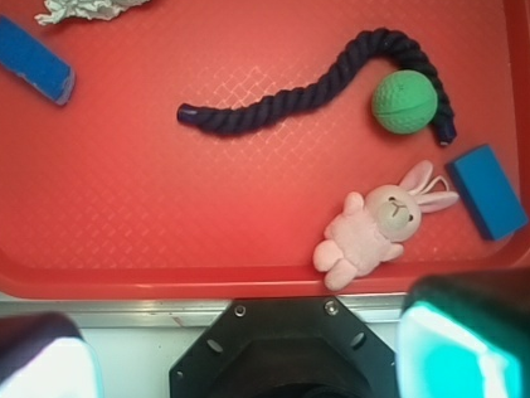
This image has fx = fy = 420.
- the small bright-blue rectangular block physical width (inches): 1.4
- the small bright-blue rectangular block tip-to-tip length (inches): 2.5
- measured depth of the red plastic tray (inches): 11.3
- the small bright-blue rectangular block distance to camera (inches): 11.1
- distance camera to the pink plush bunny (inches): 10.2
